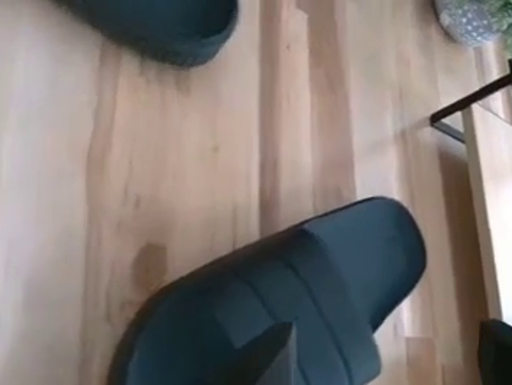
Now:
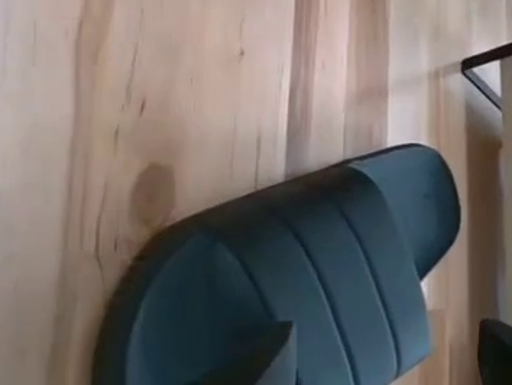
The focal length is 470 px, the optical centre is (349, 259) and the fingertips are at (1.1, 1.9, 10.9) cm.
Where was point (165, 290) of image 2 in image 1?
[153, 334]
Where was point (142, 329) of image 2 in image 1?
[138, 364]
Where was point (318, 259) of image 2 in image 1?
[271, 304]
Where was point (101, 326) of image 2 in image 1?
[111, 367]
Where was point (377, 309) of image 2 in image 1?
[327, 342]
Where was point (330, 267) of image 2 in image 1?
[282, 309]
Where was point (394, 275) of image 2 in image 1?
[339, 310]
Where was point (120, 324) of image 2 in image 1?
[124, 363]
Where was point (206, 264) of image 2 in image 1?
[182, 312]
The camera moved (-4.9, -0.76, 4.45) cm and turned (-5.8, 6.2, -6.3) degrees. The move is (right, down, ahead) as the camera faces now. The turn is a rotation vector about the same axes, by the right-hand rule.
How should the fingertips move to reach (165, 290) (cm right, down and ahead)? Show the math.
In image 1: (153, 334)
Lens distortion: small
Without the rotation = (153, 334) rotated by (5.8, -6.2, 6.3) degrees = (88, 263)
Disparity in x = 88 − 165 = -77 px
Pixels from centre = 88 − 349 = -261 px
Depth = (focal length × move right − pixels from centre × move ahead) ÷ disparity = (470 × (-4.9) − (-261) × 4.45) ÷ (-77) = (-2303 − (-1161.45)) ÷ (-77) = -1141.55 ÷ (-77) = 14.8 cm
Right of the camera = (x − centre x) × depth ÷ focal length = (165 − 349) × 14.8 ÷ 470 = -5.8 cm
Down from the camera = (y − centre y) × depth ÷ focal length = (290 − 259) × 14.8 ÷ 470 = 1.0 cm
From the fingertips = (right, down, depth) − fingertips = (-5.8, 1.0, 14.8) − (1.1, 1.9, 10.9) = (-6.9, -0.9, 3.9) cm
Between the fingers? no
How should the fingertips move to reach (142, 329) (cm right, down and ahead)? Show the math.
In image 1: (138, 364)
Lens distortion: small
Without the rotation = (138, 364) rotated by (5.8, -6.2, 6.3) degrees = (69, 292)
Disparity in x = 69 − 142 = -73 px
Pixels from centre = 69 − 349 = -280 px
Depth = (focal length × move right − pixels from centre × move ahead) ÷ disparity = (470 × (-4.9) − (-280) × 4.45) ÷ (-73) = (-2303 − (-1246)) ÷ (-73) = -1057 ÷ (-73) = 14.5 cm
Right of the camera = (x − centre x) × depth ÷ focal length = (142 − 349) × 14.5 ÷ 470 = -6.4 cm
Down from the camera = (y − centre y) × depth ÷ focal length = (329 − 259) × 14.5 ÷ 470 = 2.2 cm
From the fingertips = (right, down, depth) − fingertips = (-6.4, 2.2, 14.5) − (1.1, 1.9, 10.9) = (-7.5, 0.3, 3.6) cm
Between the fingers? no
